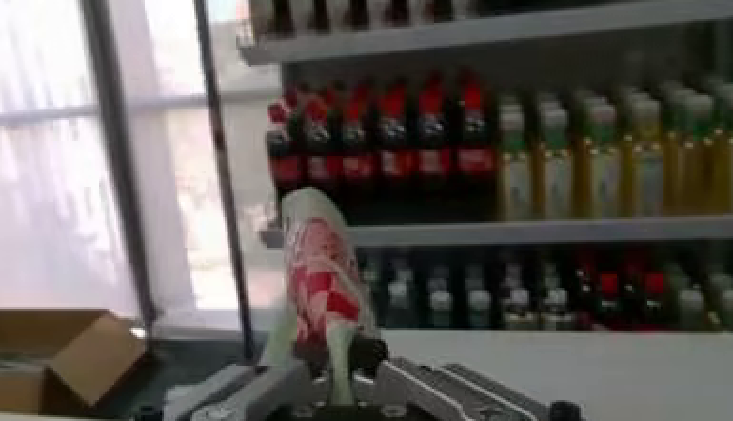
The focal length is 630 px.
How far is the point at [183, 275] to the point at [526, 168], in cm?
Looks like 129.9 cm.

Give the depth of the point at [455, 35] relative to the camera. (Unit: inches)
42.3 in.

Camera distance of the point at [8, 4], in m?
I'd say 1.788 m.

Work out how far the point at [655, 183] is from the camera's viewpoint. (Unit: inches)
About 43.9 in.

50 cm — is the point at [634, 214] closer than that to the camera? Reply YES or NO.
NO.

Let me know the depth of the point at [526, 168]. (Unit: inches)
Its depth is about 44.6 in.

